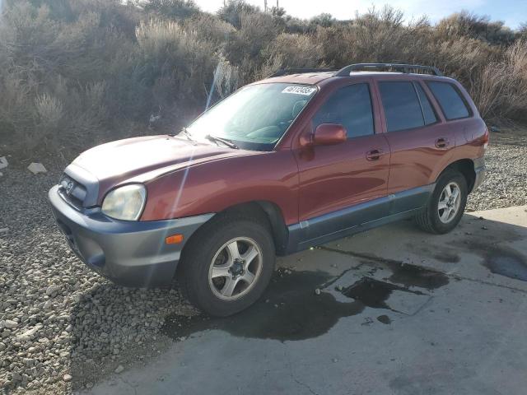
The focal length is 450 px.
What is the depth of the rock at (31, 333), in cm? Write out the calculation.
Edge pixels: (17, 340), (42, 325)
Real size ≈ 21.0 cm
Apparent size = √((42 - 17)² + (340 - 325)²) = 29 px
Distance = focal length × real size / apparent size = 450 × 21.0 / 29 = 325.9 cm
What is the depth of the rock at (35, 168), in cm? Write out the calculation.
Edge pixels: (27, 169), (45, 166)
Real size ≈ 26.9 cm
Apparent size = √((45 - 27)² + (169 - 166)²) = 18 px
Distance = focal length × real size / apparent size = 450 × 26.9 / 18 = 672.5 cm
